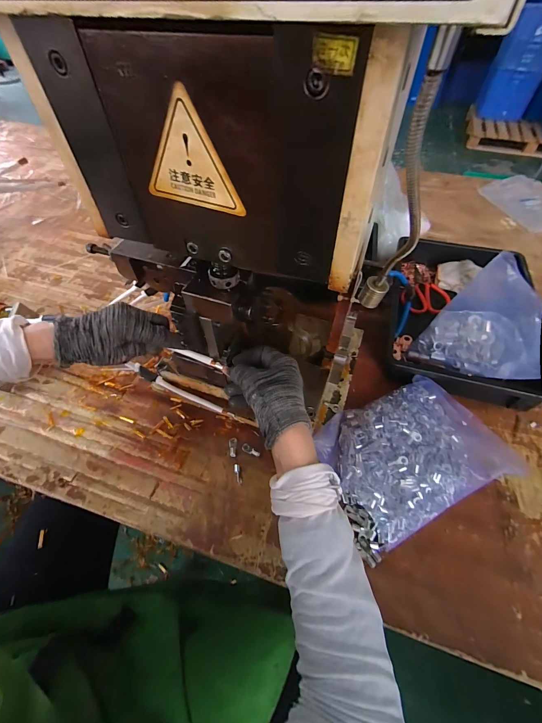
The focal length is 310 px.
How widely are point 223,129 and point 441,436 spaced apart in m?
0.45

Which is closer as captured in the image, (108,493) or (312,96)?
(312,96)

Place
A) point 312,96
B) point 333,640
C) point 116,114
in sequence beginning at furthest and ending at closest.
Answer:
1. point 333,640
2. point 116,114
3. point 312,96

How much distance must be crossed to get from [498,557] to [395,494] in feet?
0.44

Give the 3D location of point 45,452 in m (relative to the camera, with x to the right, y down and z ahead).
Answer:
(-0.336, 0.135, 0.453)

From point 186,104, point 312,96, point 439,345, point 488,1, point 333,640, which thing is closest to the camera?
point 488,1

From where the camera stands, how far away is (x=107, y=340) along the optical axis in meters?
0.33

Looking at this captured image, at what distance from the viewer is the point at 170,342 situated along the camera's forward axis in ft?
1.19

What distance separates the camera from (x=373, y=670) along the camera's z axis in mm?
214

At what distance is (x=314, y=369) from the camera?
1.460 feet

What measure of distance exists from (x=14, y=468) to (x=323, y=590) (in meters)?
0.46

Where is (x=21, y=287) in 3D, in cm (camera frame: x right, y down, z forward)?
(-55.2, -16.4, 66.9)

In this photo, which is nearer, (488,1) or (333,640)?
(488,1)

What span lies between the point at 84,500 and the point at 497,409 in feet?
2.05

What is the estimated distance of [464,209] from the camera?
847mm

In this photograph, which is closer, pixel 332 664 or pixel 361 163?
pixel 361 163

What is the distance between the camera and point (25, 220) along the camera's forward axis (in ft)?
2.76

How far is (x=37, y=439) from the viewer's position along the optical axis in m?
0.47

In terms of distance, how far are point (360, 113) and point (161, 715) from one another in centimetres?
64.5

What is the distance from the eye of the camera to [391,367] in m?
0.52

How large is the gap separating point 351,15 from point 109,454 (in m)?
0.51

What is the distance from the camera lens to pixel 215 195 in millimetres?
217

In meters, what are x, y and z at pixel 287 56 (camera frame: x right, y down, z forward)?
(0.008, -0.148, 0.147)
